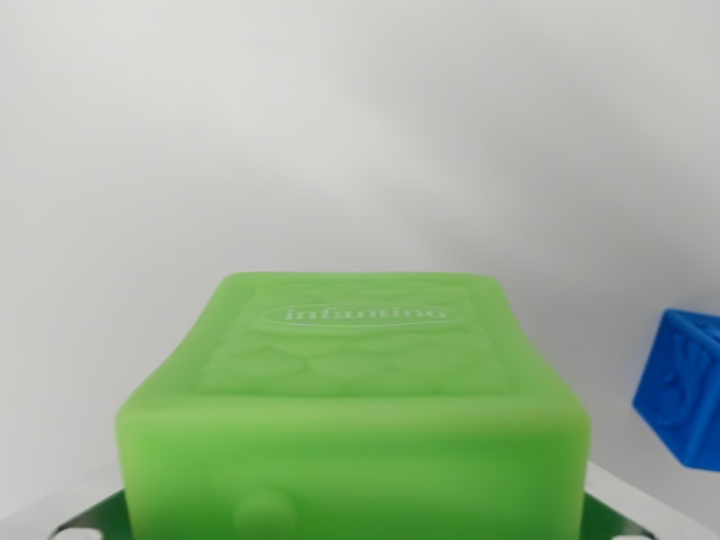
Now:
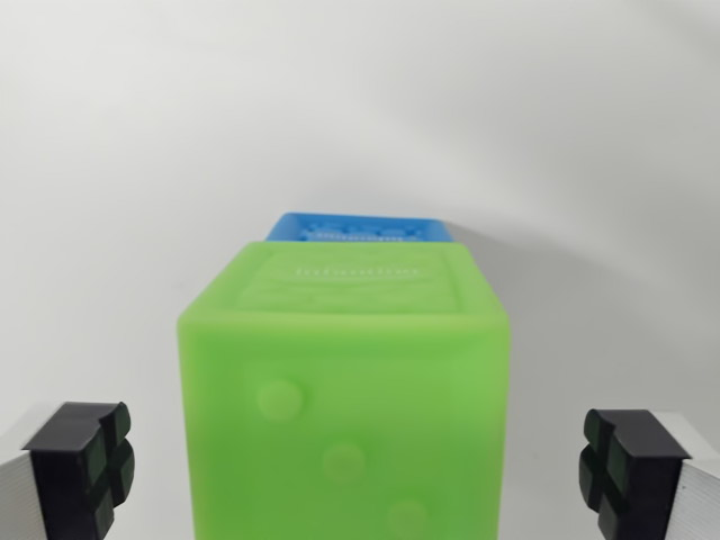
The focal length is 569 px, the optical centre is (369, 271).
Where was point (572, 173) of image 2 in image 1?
out of view
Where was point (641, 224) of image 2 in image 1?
out of view
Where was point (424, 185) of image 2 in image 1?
out of view
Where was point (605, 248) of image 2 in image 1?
out of view
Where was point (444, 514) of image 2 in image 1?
out of view
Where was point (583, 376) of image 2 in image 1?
out of view
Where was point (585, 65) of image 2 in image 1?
out of view
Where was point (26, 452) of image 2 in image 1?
out of view
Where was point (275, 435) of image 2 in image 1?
out of view
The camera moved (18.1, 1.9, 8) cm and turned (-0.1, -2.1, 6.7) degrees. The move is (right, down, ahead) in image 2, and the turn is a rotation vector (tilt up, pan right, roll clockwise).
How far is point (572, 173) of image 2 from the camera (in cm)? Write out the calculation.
Match in image 1: out of view, so can't triangulate
Depth by eye ≈ 18.5 cm
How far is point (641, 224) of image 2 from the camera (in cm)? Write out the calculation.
Match in image 1: out of view, so can't triangulate
Depth by eye ≈ 19.0 cm
